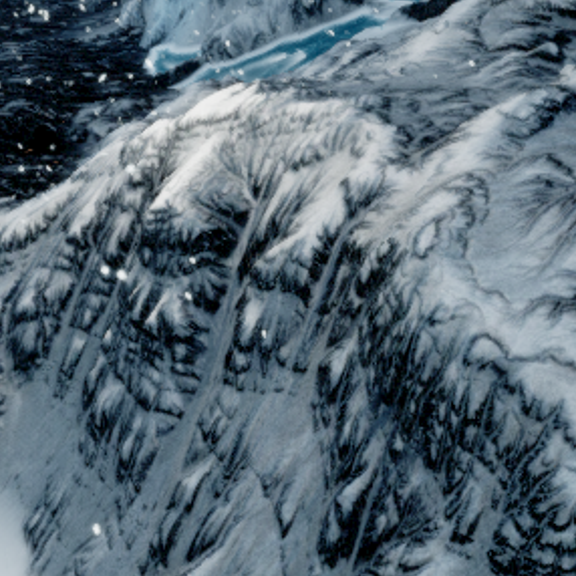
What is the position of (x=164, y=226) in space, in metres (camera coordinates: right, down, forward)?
(-0.92, -0.48, 5.22)

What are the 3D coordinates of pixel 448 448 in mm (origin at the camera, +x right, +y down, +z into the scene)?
(636, 628, 2473)

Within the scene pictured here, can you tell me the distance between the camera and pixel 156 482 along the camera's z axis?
4506mm

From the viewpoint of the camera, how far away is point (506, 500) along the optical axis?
7.09 feet

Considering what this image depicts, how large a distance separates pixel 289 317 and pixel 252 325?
292 millimetres

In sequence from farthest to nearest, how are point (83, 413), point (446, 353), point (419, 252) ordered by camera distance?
point (83, 413) → point (419, 252) → point (446, 353)

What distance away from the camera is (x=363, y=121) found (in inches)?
183

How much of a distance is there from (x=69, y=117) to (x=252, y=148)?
7057 millimetres

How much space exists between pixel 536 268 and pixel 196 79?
38.4ft

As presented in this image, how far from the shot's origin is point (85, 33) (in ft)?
67.8

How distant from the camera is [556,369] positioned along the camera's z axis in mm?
2225

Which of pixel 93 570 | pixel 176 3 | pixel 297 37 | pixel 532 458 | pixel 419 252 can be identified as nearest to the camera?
pixel 532 458

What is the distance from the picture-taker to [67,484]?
5424 millimetres

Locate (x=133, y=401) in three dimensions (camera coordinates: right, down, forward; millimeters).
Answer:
(-1092, 835, 5003)

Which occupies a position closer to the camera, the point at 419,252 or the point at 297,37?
the point at 419,252

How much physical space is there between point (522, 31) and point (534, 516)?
5.45 m

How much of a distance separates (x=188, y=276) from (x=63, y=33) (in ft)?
61.6

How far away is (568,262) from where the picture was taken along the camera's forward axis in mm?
2603

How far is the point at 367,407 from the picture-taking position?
120 inches

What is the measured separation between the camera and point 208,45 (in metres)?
13.1

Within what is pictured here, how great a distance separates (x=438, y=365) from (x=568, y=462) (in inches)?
29.1

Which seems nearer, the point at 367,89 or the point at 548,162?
the point at 548,162

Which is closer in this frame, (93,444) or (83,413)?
(93,444)
